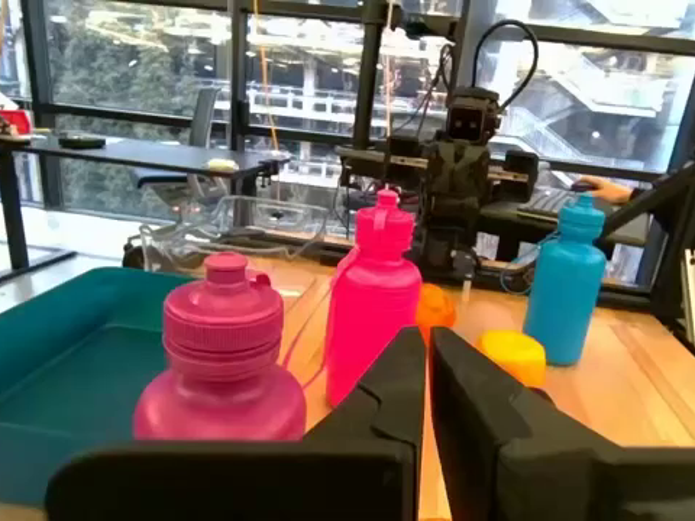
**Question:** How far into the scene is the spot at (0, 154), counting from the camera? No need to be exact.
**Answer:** 253 centimetres

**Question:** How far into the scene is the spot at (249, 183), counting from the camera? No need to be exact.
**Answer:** 234 centimetres

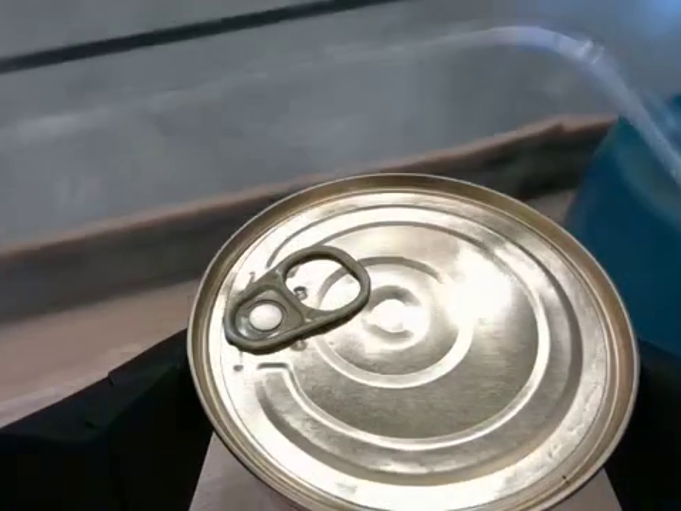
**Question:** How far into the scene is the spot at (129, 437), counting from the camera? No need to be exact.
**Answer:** 6 centimetres

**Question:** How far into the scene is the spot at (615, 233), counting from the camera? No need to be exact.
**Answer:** 15 centimetres

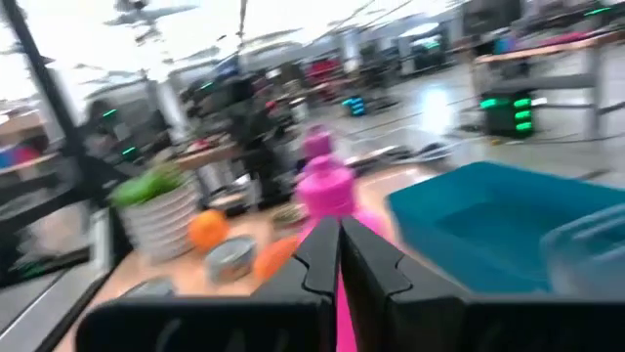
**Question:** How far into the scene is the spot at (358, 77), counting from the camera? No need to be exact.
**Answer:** 593 centimetres

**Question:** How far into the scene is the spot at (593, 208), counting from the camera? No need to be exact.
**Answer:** 37 centimetres

